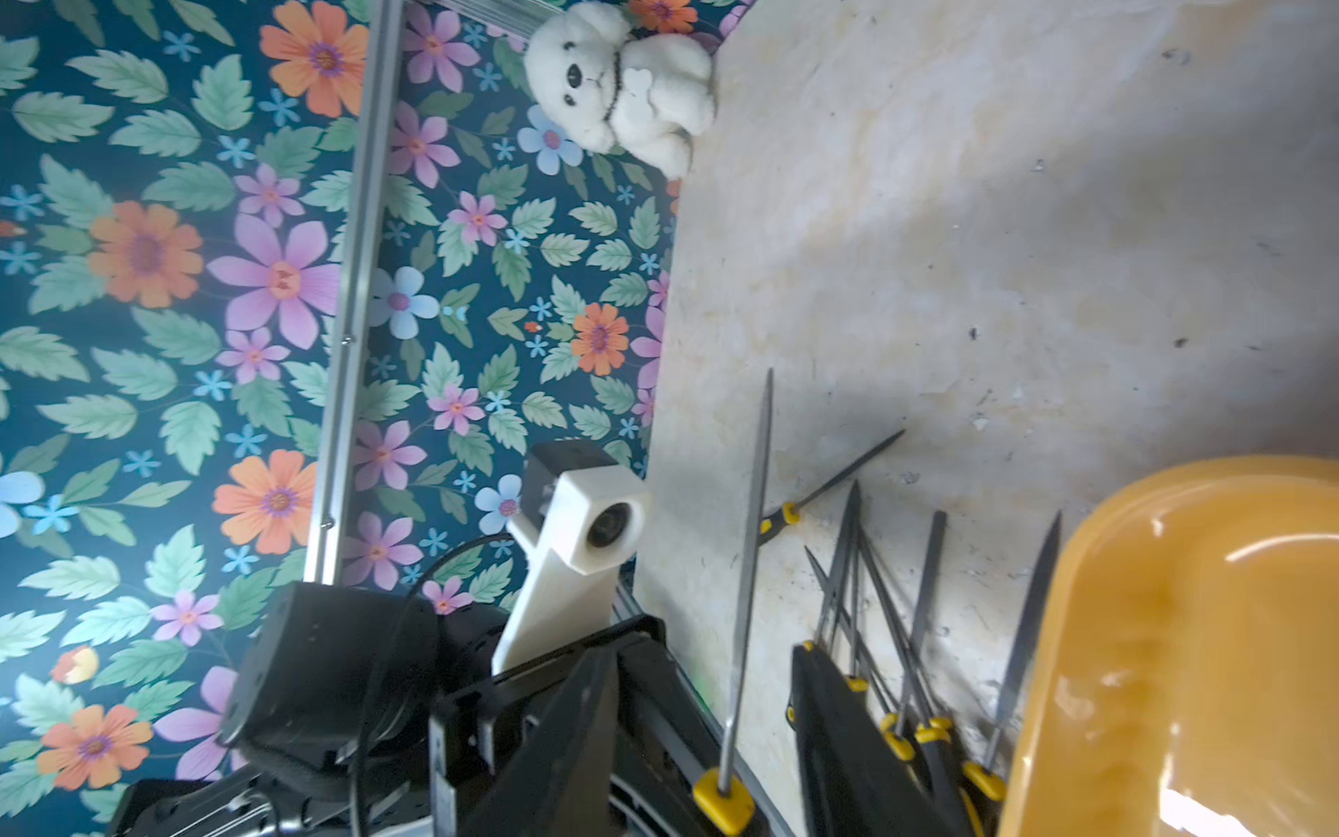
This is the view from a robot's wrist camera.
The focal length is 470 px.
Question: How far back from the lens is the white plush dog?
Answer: 563 mm.

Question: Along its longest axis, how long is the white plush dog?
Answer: 224 mm.

